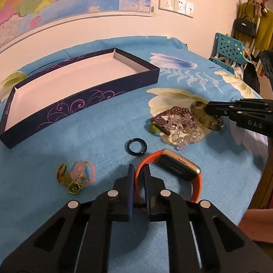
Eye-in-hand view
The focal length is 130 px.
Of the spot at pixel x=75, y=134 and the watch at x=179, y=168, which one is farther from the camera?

The spot at pixel x=75, y=134, I'd say.

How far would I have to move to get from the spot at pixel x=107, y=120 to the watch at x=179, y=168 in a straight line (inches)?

It comes to 4.3 in.

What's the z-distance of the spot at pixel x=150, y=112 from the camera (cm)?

18.3 cm or so.

